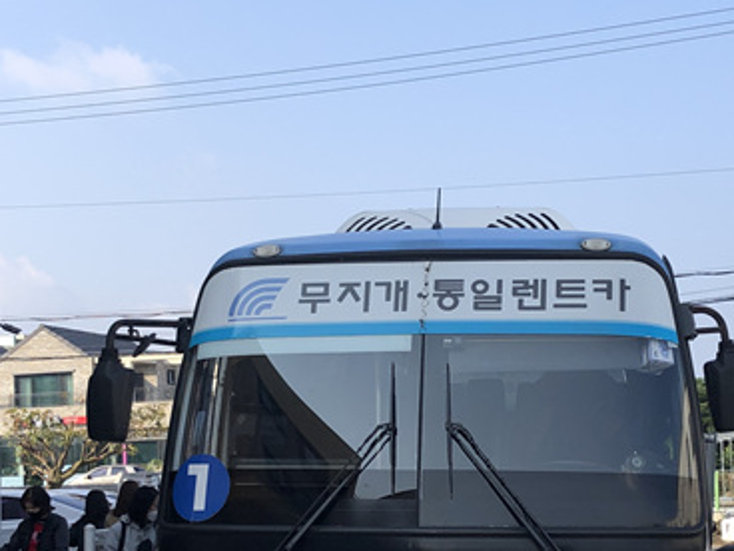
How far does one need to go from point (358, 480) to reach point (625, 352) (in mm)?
1293

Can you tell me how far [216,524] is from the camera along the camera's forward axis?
5631mm

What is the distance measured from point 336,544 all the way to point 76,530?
693 cm

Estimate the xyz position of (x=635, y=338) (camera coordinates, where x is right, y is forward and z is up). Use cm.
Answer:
(117, 577, -28)

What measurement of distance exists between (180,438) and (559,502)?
1.74 metres

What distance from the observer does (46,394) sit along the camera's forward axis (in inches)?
2637

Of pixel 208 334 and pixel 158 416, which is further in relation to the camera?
pixel 158 416

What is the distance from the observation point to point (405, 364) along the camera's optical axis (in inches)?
227

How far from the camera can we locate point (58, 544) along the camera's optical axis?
11778 mm

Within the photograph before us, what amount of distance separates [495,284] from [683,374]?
91 centimetres

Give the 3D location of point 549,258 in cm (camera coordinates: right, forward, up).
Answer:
(82, 600, 7)

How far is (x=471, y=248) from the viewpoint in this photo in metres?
6.04

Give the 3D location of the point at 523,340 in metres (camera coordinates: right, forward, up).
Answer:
(0.68, 5.76, -0.28)

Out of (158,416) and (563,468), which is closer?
(563,468)

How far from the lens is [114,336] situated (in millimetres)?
6458

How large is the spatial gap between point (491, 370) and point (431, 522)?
732 millimetres

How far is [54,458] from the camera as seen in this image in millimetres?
53873

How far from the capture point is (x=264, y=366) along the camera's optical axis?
5899mm

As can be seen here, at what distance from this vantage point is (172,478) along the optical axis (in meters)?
5.92

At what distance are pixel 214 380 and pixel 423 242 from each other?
1139 mm
